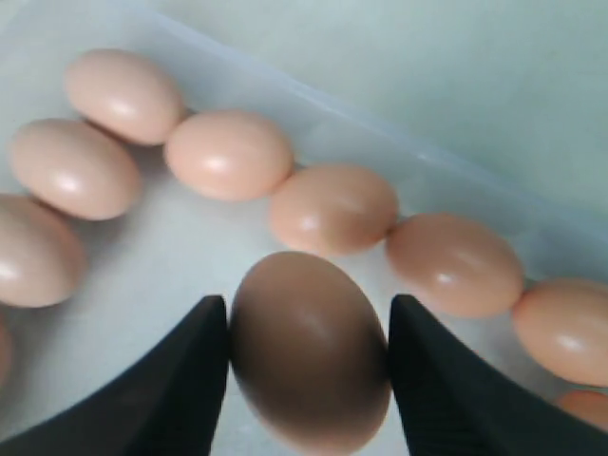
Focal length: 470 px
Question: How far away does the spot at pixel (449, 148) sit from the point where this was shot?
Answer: 25.5 cm.

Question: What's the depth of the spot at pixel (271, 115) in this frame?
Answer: 25.8 cm.

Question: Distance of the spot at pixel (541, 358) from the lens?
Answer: 18.9 cm.

